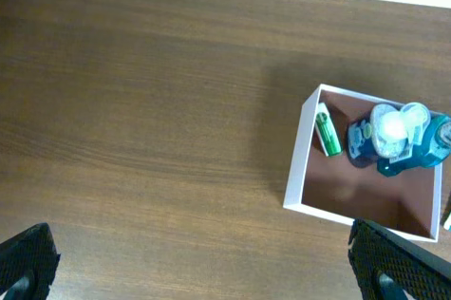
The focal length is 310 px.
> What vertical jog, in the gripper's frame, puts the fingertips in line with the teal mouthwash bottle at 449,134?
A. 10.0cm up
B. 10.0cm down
B. 10.0cm down
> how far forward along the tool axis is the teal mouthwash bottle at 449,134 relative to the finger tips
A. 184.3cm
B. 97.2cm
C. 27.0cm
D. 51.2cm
C. 27.0cm
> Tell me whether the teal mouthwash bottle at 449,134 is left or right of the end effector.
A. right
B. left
A. right
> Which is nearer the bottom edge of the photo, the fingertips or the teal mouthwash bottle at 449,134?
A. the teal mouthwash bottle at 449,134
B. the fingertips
B. the fingertips
